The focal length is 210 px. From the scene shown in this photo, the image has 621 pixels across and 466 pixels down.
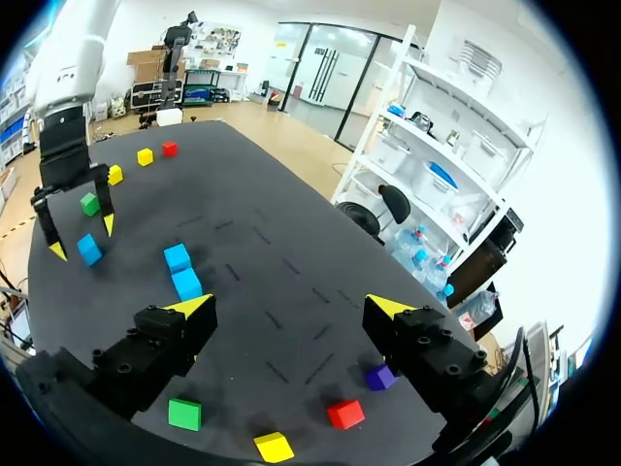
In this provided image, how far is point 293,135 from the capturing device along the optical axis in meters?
2.857

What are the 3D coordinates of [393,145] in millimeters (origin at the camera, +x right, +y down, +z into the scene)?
(666, -563, 1233)

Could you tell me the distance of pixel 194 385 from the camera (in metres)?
0.153

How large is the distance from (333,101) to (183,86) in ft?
8.407

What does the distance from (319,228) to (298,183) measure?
0.157 metres

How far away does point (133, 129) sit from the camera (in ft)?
5.676

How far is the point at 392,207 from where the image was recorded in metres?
1.127

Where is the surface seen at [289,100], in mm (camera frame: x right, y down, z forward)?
(-149, -2422, 3416)

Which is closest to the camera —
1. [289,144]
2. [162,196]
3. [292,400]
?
[292,400]

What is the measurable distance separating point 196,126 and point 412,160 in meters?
1.595

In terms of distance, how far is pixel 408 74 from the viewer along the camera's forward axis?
119.6 centimetres

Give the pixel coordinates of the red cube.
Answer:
(344, 415)

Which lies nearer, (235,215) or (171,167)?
(235,215)

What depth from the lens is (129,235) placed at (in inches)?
9.95

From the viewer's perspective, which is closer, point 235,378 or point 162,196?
point 235,378

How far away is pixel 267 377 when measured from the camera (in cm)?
19.0

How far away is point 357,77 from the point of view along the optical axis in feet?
8.195

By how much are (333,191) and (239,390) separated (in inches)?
78.43
